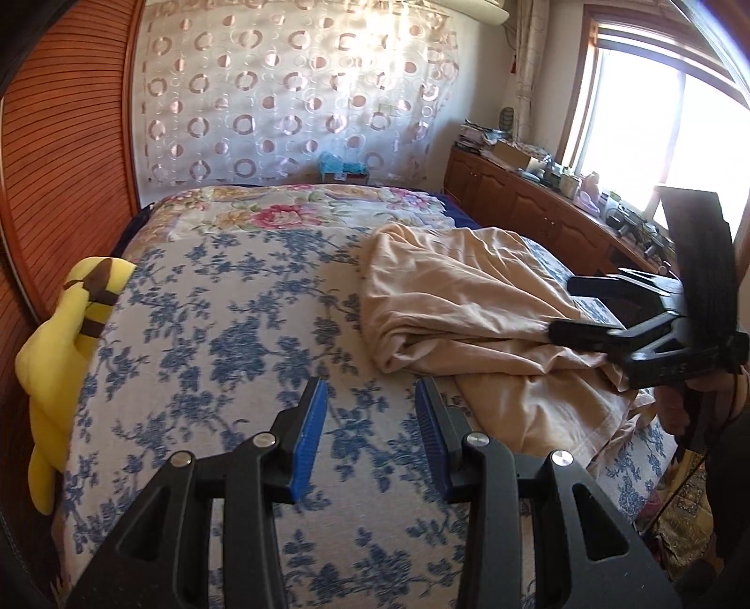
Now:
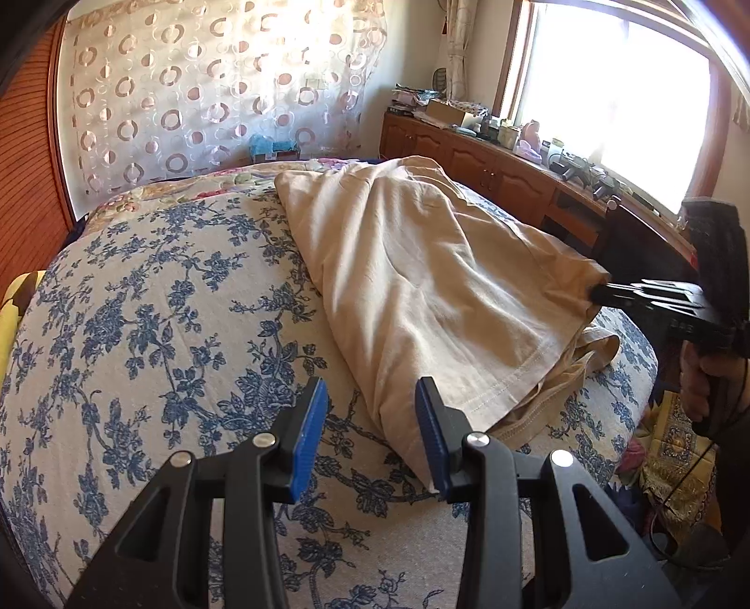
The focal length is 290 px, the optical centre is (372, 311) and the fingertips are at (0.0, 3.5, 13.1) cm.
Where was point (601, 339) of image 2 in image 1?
[646, 404]
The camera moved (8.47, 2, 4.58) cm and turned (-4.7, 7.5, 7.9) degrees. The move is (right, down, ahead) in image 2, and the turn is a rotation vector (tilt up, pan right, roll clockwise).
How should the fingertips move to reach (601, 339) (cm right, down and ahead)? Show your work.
In image 1: (646, 404)
Lens distortion: too large to triangulate
Estimated depth ≈ 19.6 cm
Right of the camera ≈ 20.2 cm
Down from the camera ≈ 2.5 cm
From the fingertips = (right, down, depth) − fingertips = (20.2, 2.5, 19.6) − (0.0, 3.5, 13.1) = (20.2, -1.0, 6.5) cm
Is that point where the fingertips would close? no
